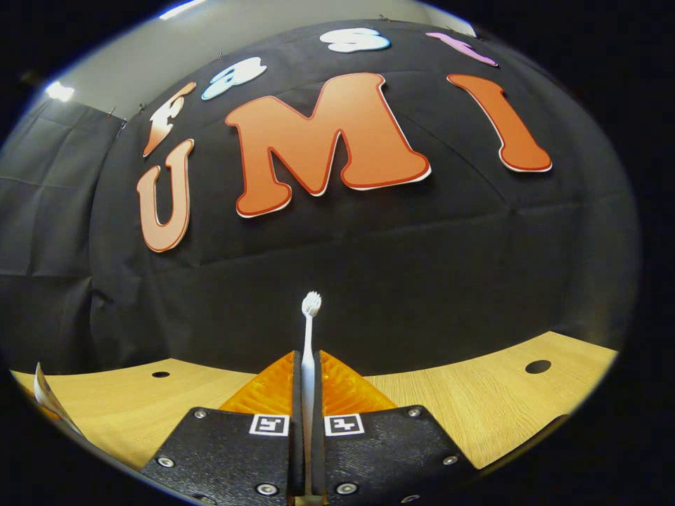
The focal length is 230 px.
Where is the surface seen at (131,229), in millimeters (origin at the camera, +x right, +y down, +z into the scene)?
(-659, -97, 498)

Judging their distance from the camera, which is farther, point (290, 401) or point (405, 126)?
point (405, 126)

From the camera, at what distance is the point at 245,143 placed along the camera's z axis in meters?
0.374

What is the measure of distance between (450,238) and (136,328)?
88.5 centimetres

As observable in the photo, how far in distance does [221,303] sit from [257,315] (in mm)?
93

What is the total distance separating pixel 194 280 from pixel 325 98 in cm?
52.5

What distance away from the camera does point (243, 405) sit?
7.1 cm

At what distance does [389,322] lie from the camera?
13.73 inches

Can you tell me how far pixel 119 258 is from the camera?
0.494 metres

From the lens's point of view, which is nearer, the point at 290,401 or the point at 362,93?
the point at 290,401

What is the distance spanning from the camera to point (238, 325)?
16.41 inches

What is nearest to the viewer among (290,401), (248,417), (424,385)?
(248,417)

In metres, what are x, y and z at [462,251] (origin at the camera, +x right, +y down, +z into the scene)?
(0.197, -0.005, 0.316)

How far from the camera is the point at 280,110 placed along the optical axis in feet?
1.159

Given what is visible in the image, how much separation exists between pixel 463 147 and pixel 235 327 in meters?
0.589

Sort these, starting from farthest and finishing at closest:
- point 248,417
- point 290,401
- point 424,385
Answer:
1. point 424,385
2. point 290,401
3. point 248,417

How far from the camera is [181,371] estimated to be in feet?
1.329

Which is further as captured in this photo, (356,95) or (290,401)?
(356,95)

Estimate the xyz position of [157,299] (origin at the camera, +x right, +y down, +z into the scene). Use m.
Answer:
(-0.507, 0.148, 0.478)

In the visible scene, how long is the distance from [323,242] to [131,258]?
2.164 ft

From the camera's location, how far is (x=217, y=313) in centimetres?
42.7

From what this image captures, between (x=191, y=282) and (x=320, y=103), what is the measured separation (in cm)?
51.7

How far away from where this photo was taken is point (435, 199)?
0.318 metres
